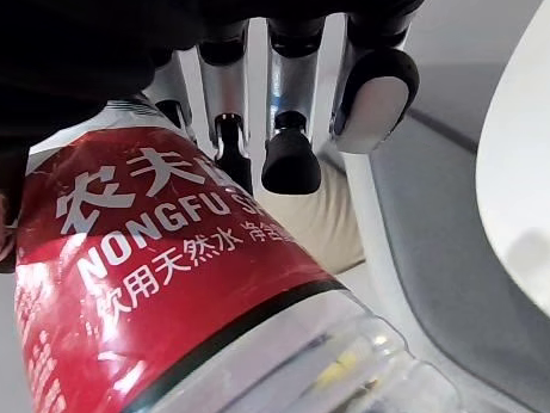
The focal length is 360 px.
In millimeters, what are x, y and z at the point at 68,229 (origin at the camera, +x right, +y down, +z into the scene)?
(-42, 5, 70)

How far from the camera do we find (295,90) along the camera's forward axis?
0.14 metres

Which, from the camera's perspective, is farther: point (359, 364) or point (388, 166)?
point (388, 166)

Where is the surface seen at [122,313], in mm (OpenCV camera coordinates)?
(-27, 19, 60)

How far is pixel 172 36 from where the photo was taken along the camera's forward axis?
52 millimetres

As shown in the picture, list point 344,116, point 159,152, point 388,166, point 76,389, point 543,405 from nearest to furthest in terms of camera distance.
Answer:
1. point 76,389
2. point 159,152
3. point 344,116
4. point 543,405
5. point 388,166

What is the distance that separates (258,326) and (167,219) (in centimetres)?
2.7

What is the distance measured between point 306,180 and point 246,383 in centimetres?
11.4

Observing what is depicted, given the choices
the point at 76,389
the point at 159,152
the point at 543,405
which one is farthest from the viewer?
the point at 543,405

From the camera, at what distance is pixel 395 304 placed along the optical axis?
19.45 inches

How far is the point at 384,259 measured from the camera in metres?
0.54

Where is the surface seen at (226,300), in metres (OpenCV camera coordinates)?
(-0.008, 0.016, 0.061)

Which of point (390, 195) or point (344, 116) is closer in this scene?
point (344, 116)

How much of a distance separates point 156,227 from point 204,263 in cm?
1.2

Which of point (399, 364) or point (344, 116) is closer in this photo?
point (399, 364)

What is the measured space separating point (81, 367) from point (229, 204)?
40 mm

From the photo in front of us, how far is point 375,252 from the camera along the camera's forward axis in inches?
21.36

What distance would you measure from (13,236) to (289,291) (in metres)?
0.07

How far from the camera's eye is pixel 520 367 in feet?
1.68

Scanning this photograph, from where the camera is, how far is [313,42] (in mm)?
124

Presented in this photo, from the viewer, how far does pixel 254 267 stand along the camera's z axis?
0.07 m

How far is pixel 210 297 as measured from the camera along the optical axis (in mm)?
61

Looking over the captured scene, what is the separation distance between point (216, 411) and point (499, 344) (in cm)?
57.6
